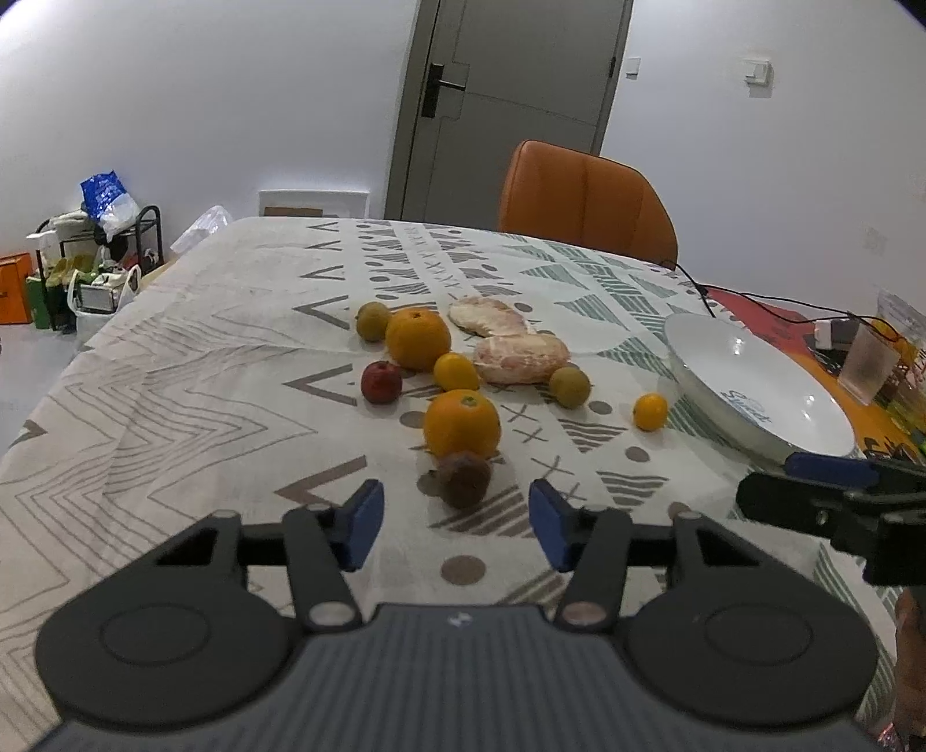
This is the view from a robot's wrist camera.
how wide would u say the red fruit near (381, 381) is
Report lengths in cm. Approx. 2.3 cm.
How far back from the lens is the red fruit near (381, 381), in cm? Approx. 23.3 cm.
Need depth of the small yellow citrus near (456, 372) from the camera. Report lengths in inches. Approx. 9.9 in.
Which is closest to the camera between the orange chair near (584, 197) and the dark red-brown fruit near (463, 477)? The dark red-brown fruit.
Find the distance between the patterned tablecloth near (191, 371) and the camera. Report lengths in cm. Approx. 22.5 cm.
